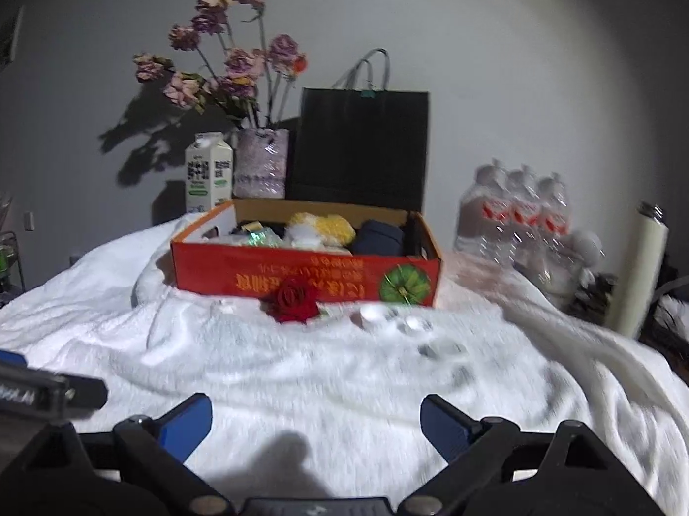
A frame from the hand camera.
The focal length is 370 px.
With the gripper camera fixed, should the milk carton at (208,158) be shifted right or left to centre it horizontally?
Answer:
Right
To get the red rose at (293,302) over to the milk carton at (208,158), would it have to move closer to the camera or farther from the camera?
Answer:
Farther
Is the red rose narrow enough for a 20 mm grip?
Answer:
No
